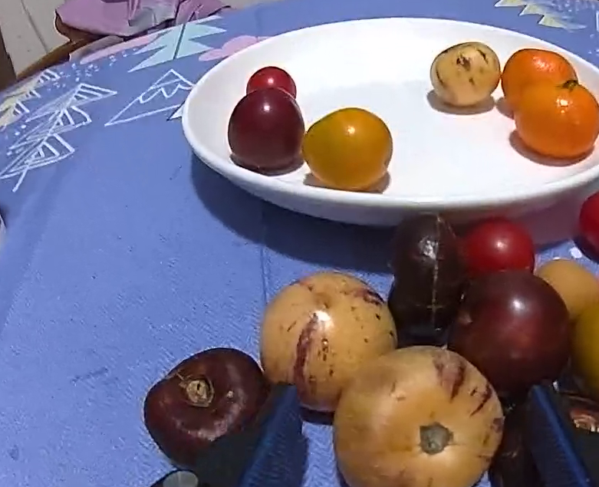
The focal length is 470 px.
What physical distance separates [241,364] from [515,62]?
223 millimetres

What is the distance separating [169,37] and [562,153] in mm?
443

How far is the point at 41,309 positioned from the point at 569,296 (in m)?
0.23

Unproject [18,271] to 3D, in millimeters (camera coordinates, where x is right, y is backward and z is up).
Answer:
(-159, -229, -12)

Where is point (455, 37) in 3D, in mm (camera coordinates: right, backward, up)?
(113, -328, 162)

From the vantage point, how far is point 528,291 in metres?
0.13

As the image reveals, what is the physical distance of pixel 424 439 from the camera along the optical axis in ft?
0.35

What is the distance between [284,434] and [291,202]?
0.10 m

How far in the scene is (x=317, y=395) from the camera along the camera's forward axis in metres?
0.13

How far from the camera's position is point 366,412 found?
10.9 centimetres

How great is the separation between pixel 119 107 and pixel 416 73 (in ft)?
0.80

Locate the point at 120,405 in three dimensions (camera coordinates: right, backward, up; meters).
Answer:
(-0.069, -0.159, -0.057)

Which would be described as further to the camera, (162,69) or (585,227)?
(162,69)

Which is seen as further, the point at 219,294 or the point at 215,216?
the point at 215,216

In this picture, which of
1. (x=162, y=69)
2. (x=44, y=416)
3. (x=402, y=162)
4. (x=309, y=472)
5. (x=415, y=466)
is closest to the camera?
(x=415, y=466)

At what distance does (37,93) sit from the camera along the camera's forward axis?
1.501 feet

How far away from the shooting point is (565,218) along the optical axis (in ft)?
0.62

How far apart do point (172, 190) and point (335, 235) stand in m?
0.10

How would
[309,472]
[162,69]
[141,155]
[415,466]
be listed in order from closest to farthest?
1. [415,466]
2. [309,472]
3. [141,155]
4. [162,69]

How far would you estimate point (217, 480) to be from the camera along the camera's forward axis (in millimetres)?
80

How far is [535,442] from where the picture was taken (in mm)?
95

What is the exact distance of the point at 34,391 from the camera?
0.17m

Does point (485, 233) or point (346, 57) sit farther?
point (346, 57)
